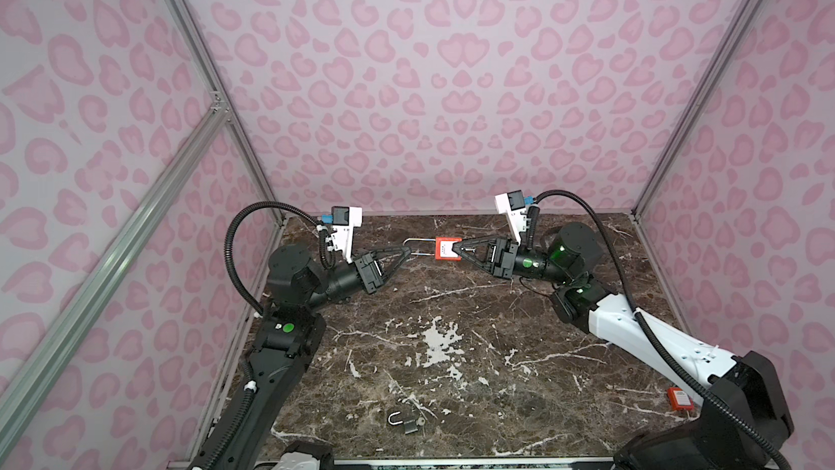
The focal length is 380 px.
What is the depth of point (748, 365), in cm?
44.3
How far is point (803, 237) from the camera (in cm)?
72.4
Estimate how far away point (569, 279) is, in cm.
59.1
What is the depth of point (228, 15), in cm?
82.0
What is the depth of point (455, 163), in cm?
112.7
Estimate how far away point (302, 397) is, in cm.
86.3
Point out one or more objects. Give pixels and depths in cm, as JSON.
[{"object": "small black padlock", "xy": [410, 426], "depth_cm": 81.0}]
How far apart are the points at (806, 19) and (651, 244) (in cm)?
65.2
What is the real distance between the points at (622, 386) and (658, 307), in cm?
26.4
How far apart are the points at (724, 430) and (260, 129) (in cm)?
113.7
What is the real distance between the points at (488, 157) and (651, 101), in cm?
44.3
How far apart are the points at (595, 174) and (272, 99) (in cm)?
93.5
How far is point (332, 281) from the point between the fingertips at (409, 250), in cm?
14.1
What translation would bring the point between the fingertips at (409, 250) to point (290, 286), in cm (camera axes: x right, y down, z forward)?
-14.8, 4.6, -15.2
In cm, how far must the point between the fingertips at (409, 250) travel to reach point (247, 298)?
26.0
